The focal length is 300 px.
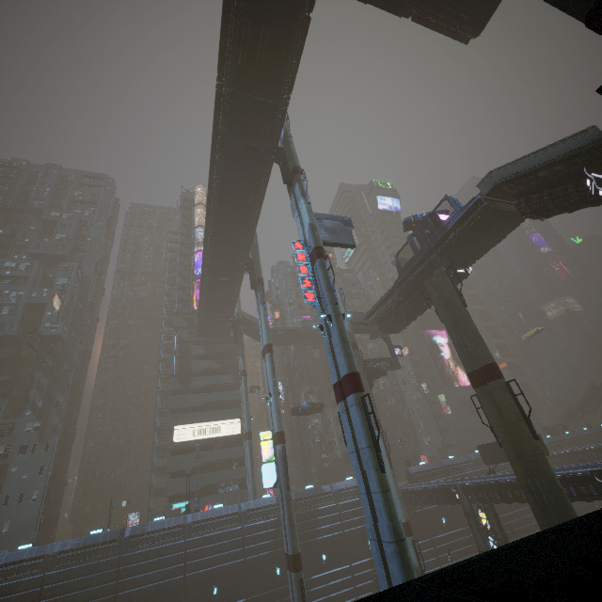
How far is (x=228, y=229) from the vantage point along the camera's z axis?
1380 inches

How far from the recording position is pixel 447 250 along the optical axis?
84.0 feet

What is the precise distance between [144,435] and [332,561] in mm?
51957

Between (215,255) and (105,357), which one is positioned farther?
(105,357)

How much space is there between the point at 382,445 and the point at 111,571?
28.7 metres

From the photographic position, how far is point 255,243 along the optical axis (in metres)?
40.4

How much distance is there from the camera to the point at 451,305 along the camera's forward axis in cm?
2266

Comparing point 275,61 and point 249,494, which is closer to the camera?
point 275,61

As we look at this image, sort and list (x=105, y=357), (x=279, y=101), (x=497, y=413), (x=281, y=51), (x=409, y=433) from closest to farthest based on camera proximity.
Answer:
(x=497, y=413)
(x=281, y=51)
(x=279, y=101)
(x=409, y=433)
(x=105, y=357)

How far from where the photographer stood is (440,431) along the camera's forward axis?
64.8 metres

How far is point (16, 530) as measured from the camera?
124 ft

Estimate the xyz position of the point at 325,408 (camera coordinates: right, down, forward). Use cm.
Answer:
(477, 2062, 5762)

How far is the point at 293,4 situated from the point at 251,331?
147ft

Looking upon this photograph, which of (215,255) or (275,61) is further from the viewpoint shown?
(215,255)

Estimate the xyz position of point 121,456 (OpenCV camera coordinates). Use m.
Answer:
(-38.14, 33.13, 64.06)

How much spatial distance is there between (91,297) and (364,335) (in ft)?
194

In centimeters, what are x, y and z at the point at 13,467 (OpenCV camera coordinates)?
(-3902, 2267, 4088)

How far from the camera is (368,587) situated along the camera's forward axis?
112 ft

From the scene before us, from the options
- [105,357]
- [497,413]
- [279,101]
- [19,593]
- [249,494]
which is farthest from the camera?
[105,357]

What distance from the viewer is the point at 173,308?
62500 millimetres

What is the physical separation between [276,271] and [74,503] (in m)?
63.8

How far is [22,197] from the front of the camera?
6394 centimetres

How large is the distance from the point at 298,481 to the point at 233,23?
6008cm
